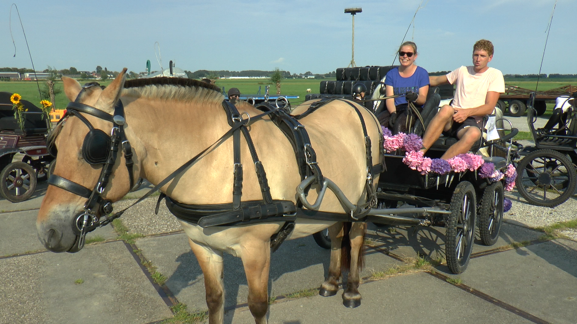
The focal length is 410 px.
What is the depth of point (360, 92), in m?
4.52
